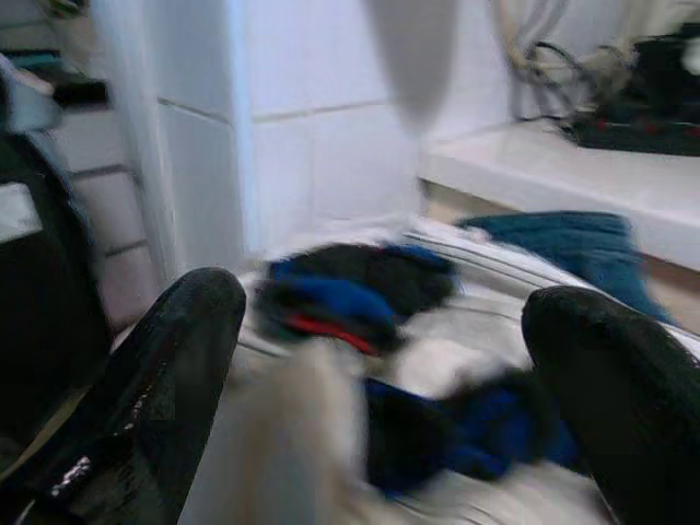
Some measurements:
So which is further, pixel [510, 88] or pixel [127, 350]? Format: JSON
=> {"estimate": "pixel [510, 88]"}
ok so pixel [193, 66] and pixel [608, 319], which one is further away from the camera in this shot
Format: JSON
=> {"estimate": "pixel [193, 66]"}
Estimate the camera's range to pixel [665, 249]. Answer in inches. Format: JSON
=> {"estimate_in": 13.4}
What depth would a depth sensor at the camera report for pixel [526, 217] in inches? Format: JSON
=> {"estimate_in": 13.4}
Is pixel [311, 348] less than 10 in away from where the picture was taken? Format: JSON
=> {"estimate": true}
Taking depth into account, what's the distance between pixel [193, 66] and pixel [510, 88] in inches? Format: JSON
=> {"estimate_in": 15.8}
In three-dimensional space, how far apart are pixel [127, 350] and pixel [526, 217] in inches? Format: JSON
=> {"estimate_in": 12.7}
